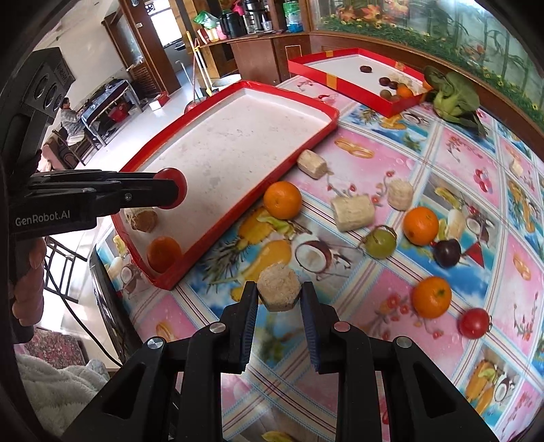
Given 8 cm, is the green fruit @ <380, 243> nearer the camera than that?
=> No
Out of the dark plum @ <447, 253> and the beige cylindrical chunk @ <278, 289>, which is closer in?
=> Closer: the beige cylindrical chunk
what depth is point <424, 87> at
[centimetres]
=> The camera is 29.5 cm from point <424, 87>.
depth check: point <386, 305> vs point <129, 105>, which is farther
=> It would be point <129, 105>.
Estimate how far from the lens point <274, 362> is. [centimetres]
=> Its depth is about 14.4 cm.
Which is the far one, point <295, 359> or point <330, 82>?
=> My answer is point <330, 82>.
